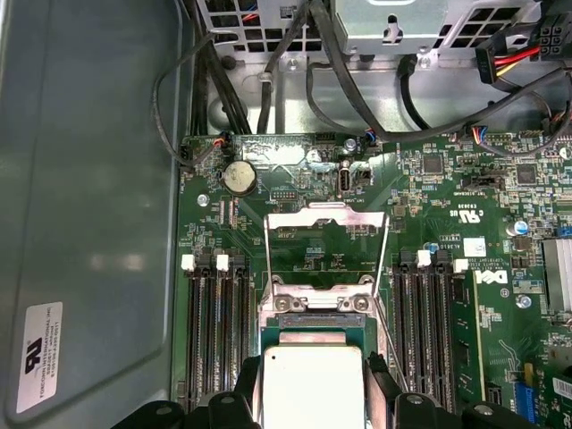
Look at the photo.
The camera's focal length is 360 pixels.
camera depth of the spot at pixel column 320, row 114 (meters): 0.239
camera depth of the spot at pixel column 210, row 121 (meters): 0.251
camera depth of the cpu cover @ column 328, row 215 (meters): 0.172
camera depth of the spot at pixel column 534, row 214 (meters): 0.217
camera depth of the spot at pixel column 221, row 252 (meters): 0.221
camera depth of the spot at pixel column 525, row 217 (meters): 0.217
